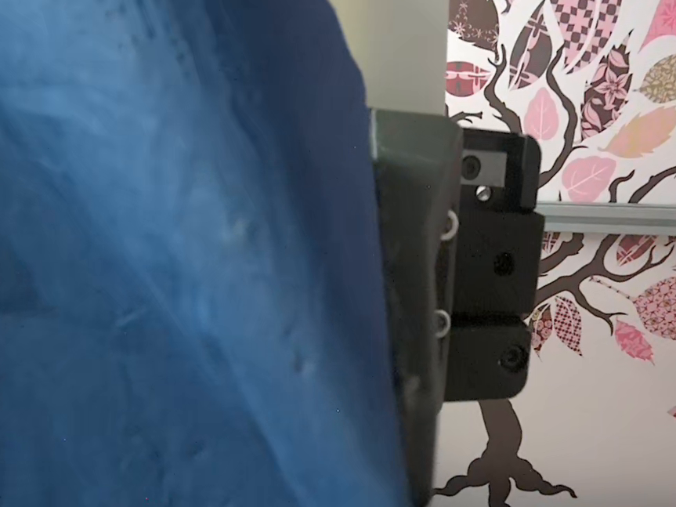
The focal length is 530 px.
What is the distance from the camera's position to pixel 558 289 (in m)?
0.653

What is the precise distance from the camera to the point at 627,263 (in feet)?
2.008

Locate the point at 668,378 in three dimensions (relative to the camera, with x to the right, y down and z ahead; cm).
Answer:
(45.3, 16.1, 63.4)

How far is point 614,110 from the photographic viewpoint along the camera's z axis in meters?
0.568

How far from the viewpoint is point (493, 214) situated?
0.148 m

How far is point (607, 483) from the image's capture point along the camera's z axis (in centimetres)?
70.9

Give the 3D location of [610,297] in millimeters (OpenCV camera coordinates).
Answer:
(358, 53, 631)

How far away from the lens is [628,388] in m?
0.657

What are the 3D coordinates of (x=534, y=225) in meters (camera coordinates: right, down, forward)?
(0.060, -0.008, 0.153)

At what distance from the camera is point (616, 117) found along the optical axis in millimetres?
570

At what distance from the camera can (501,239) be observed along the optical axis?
153 millimetres

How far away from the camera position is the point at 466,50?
60.8 cm
